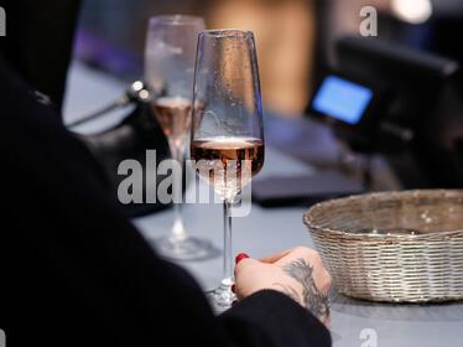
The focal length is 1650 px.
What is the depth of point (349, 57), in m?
1.852
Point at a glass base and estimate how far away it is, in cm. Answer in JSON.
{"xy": [185, 248], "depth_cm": 155.9}
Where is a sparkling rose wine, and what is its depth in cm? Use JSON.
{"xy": [228, 161], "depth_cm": 133.7}
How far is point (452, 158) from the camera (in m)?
1.677
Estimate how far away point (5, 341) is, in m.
1.090
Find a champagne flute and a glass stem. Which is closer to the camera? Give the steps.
Champagne flute: at (225, 127), depth ≈ 133.7 cm
Glass stem: at (177, 187), depth ≈ 161.8 cm
Depths: 133.7 < 161.8
Closer: champagne flute
